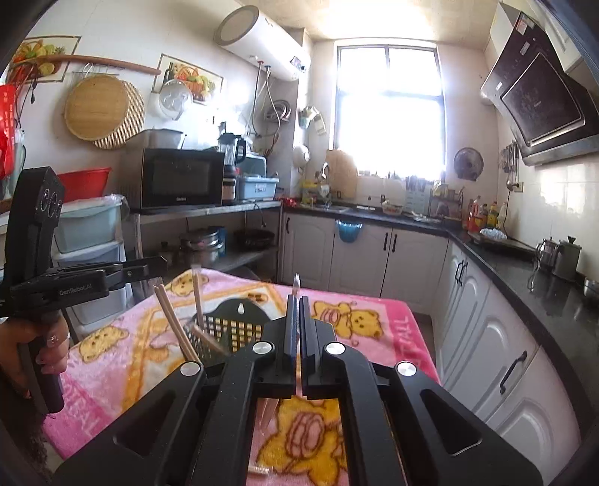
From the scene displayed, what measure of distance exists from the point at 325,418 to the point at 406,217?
5.403 ft

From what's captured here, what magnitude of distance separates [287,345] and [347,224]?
1.46 meters

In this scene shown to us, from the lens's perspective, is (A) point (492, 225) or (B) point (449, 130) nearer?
(A) point (492, 225)

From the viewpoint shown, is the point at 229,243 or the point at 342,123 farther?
the point at 342,123

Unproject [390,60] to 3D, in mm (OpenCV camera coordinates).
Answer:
(994, -1978, 1687)

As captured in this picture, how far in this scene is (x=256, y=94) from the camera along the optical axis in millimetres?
1582

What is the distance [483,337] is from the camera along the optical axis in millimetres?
517

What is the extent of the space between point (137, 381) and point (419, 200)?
6.951 ft

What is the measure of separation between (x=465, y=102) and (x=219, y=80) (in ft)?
7.05

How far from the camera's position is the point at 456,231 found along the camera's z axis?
1.29m

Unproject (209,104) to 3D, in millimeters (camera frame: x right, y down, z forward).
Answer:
(-625, -1007, 1319)

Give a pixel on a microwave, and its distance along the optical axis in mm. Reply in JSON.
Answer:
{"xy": [176, 180], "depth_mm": 861}

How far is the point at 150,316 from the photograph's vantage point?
50.8 centimetres

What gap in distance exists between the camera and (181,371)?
62 mm

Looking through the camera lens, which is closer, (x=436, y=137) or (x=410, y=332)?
(x=410, y=332)

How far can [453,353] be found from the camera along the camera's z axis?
2.449 feet

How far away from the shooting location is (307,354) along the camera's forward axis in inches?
3.04

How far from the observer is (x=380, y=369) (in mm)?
70
